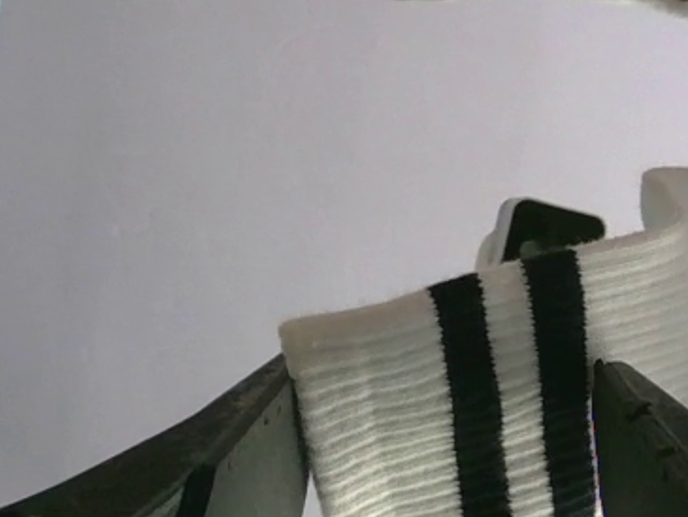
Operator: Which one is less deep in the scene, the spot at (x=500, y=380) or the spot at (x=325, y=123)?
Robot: The spot at (x=500, y=380)
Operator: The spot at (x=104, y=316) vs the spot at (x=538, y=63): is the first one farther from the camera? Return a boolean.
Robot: False
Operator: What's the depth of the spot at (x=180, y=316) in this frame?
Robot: 74.2cm
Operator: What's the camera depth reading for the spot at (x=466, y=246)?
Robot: 80.5cm
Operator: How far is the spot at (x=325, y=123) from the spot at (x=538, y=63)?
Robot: 24.1cm
